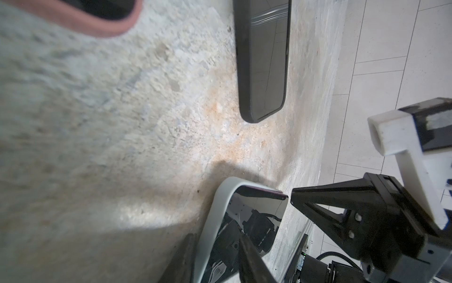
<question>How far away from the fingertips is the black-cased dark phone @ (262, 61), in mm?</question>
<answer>119 mm.</answer>
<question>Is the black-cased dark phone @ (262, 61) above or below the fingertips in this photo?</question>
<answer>Above.</answer>
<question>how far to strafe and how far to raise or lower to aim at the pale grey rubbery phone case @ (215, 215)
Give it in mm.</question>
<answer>Left: 1 mm and up: 10 mm.</answer>
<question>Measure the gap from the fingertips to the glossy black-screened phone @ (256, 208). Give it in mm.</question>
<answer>50 mm.</answer>
